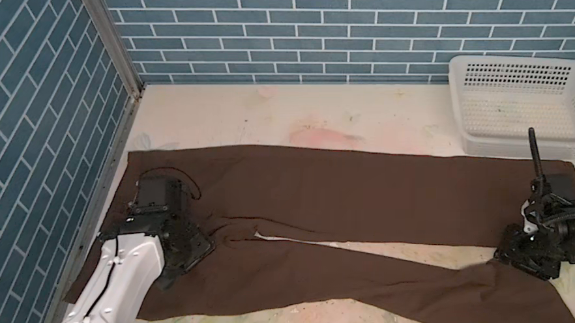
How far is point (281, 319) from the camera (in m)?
0.862
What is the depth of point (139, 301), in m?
0.537
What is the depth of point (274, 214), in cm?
101.1
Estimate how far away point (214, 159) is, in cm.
108.1
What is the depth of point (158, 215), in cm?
63.7
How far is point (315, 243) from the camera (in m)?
0.951
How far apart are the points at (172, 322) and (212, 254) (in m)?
0.167
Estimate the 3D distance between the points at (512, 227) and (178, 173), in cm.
57.4
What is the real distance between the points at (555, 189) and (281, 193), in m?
0.543
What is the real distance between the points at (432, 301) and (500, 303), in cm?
12.0
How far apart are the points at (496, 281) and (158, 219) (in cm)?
59.8
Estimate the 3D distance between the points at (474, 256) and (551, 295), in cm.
14.9
